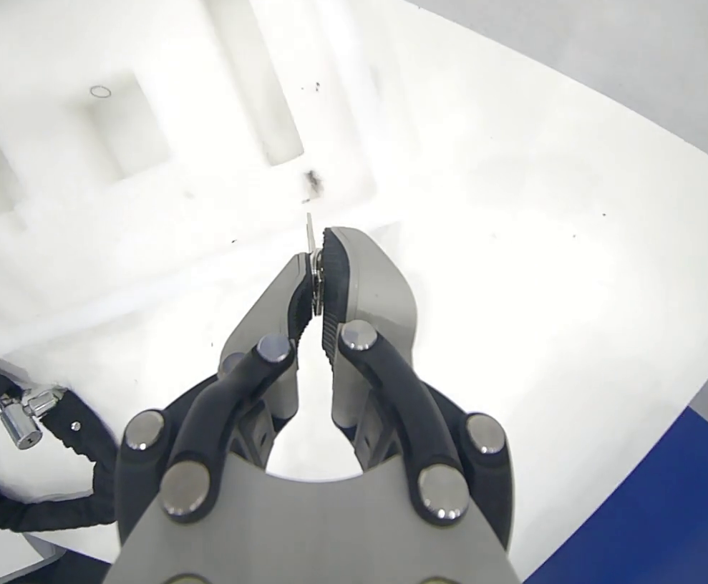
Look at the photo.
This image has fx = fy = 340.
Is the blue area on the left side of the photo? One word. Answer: No
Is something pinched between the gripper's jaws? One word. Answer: Yes
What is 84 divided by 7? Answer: 84 divided by 7 is 12.
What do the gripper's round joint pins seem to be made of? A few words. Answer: Shiny silver metal
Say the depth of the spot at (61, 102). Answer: around 6.4 inches
